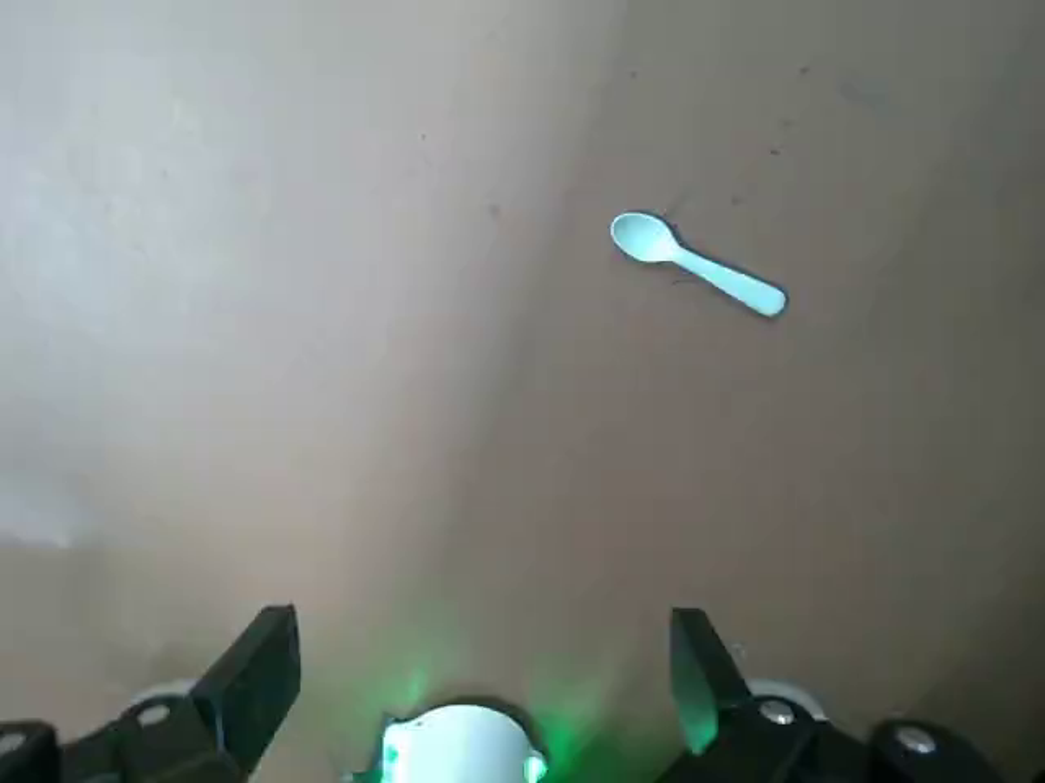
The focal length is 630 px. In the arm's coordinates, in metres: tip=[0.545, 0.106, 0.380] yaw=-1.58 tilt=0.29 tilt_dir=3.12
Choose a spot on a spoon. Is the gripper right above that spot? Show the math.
Spoon: pixel (701, 263)
Where the gripper would land: (516, 277)
Offset right in the picture ≈ 0.145 m
Offset up in the picture ≈ 0.010 m
Picture right, in the arm's axes = (cos(yaw), sin(yaw)) = (cos(-1.58), sin(-1.58)) = (-0.009, -1.000)
Picture up, in the arm's axes = (-sin(yaw), cos(yaw)) = (1.000, -0.009)
Move = offset right · picture right + offset up · picture up = 0.145 · (-0.009, -1.000) + 0.010 · (1.000, -0.009) = (0.009, -0.145) m
Goal = tip + move = (0.545, 0.106) + (0.009, -0.145) = (0.554, -0.039) m
Length of the move = √(0.009² + (-0.145)²) = 0.145 m
Lined up (within 0.02 m)? 0.145 ≥ 0.02, so no
